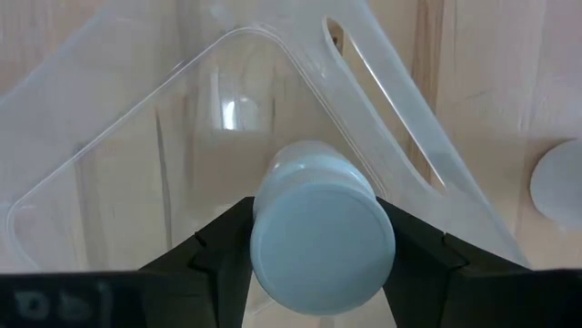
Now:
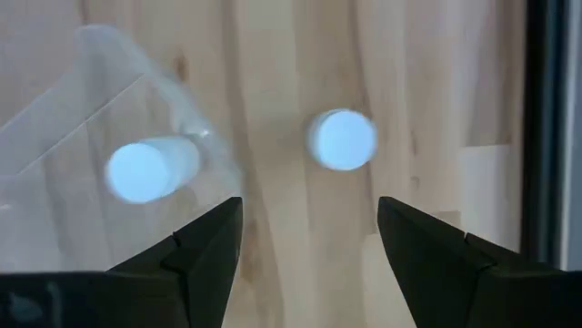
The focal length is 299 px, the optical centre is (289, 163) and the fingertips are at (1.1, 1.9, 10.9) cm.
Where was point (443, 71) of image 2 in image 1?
out of view
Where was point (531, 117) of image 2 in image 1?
out of view
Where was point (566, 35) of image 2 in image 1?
out of view
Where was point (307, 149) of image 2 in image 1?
[531, 200]
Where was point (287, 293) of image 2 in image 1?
out of view
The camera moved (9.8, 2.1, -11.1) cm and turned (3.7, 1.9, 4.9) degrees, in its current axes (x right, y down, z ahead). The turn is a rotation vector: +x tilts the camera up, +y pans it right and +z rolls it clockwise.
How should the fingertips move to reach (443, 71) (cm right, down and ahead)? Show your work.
Match in image 1: out of view, so can't triangulate
Estimated depth ≈ 24.3 cm
Right of the camera ≈ 12.7 cm
Down from the camera ≈ -7.5 cm
Offset = (right, down, depth) − fingertips = (12.7, -7.5, 24.3) − (1.1, 1.9, 10.9) = (11.6, -9.4, 13.4) cm
Would the fingertips close on that exact spot? no
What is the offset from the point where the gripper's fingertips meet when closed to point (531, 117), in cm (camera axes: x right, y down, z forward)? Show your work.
Match in image 1: out of view, so can't triangulate
Estimated depth ≈ 24.2 cm
Right of the camera ≈ 19.9 cm
Down from the camera ≈ -3.7 cm
Offset = (right, down, depth) − fingertips = (19.9, -3.7, 24.2) − (1.1, 1.9, 10.9) = (18.8, -5.6, 13.3) cm
Would the fingertips close on that exact spot? no
